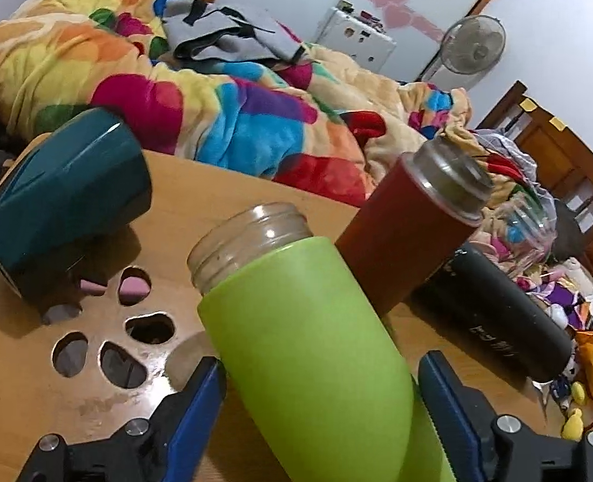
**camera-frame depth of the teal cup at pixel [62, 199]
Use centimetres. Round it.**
Approx. 12 centimetres

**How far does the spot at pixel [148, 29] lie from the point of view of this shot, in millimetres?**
Approx. 671 millimetres

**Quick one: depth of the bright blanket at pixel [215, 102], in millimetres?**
Approx. 425 millimetres

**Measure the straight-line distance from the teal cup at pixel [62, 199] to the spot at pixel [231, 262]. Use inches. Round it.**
Approx. 3 inches

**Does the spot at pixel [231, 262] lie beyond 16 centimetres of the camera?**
No

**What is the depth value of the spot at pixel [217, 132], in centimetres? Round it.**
Approx. 42 centimetres

